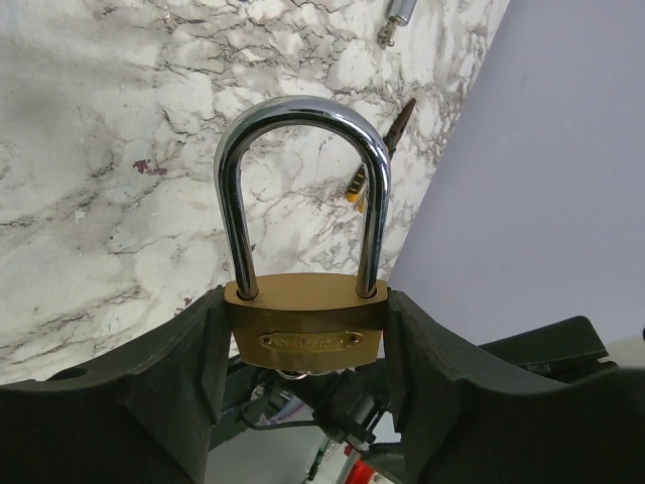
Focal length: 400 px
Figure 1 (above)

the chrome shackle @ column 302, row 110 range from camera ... 9.2 cm
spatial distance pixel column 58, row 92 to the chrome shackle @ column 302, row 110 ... 17.0 cm
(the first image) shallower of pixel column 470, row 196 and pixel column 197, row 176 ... Pixel column 197, row 176
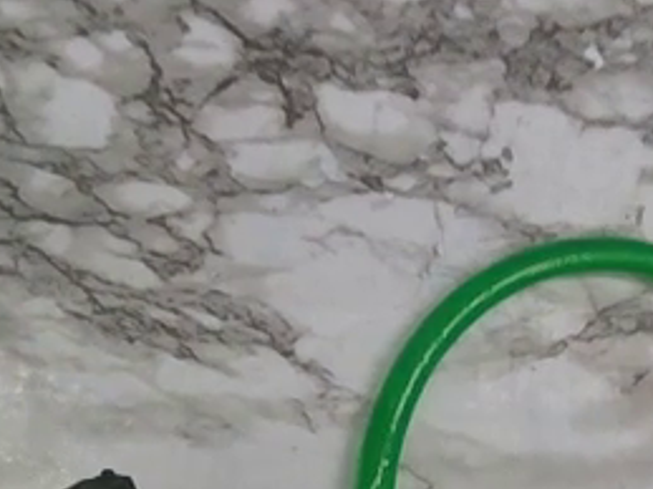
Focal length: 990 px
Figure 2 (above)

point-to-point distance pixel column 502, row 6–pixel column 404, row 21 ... 3.6 cm
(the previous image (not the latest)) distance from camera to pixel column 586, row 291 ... 64.7 cm
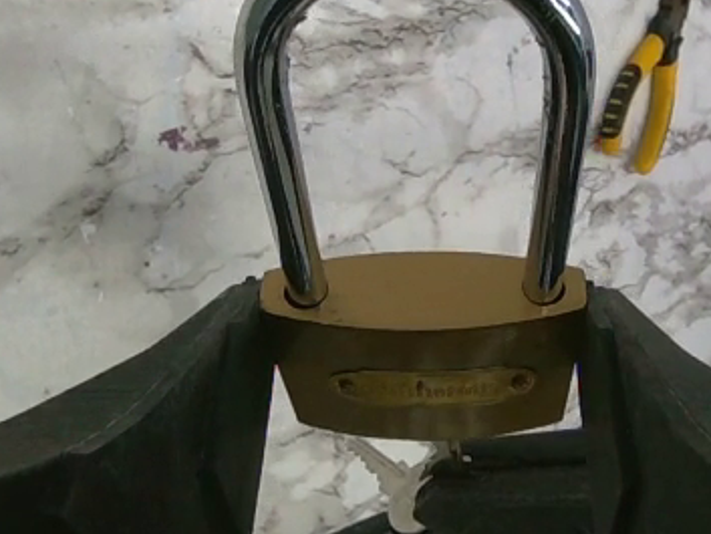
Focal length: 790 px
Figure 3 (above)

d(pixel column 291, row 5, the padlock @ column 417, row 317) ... 5.7 cm
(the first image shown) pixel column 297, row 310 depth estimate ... 12.6 cm
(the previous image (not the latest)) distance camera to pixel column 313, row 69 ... 32.6 cm
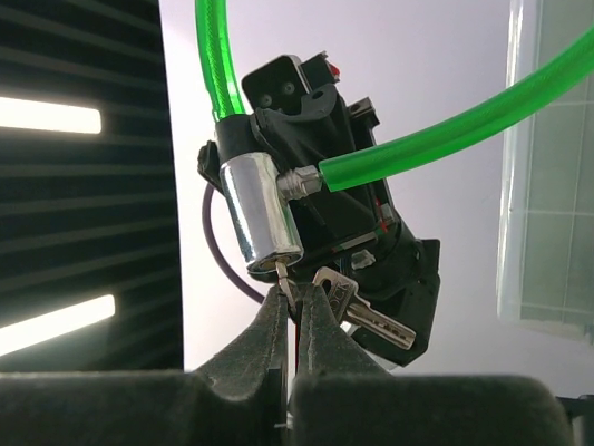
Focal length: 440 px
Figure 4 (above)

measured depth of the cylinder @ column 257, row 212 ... 14.7 cm
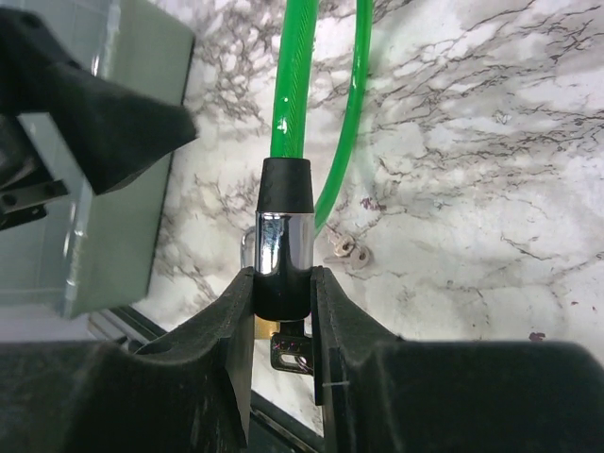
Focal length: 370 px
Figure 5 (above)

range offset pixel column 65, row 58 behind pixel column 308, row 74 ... 5.6 cm
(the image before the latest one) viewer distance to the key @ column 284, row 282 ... 14.2 cm
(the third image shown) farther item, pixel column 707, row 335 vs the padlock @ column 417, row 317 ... Pixel column 707, row 335
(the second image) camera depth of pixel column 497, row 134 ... 33.5 cm
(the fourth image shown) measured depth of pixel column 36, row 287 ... 254.7 cm
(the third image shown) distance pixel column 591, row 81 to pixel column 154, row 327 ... 26.0 cm
